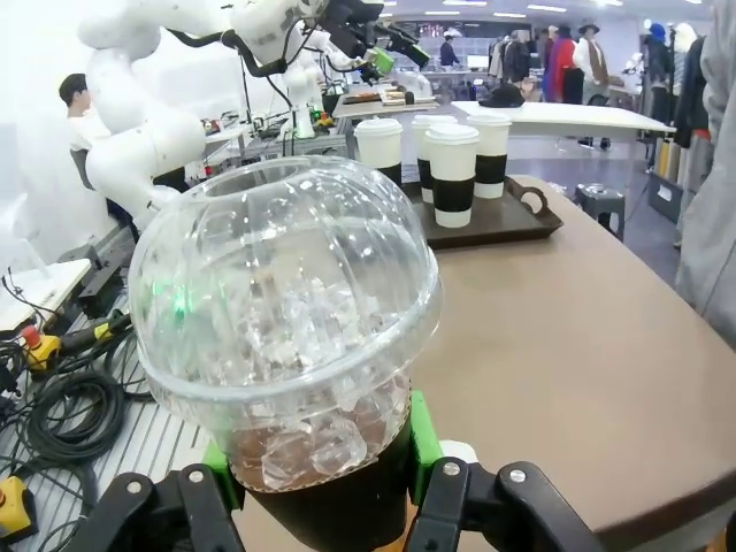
Operator: The point at (x=217, y=512) and the cup at (x=288, y=334): distance?
Robot: 47 mm
Operator: Which lies at the greater depth: the point at (x=550, y=426) or the cup at (x=288, y=334)?
Robot: the point at (x=550, y=426)
Operator: How far is the point at (x=327, y=97) from where the picture was taken?
Robot: 2786 mm
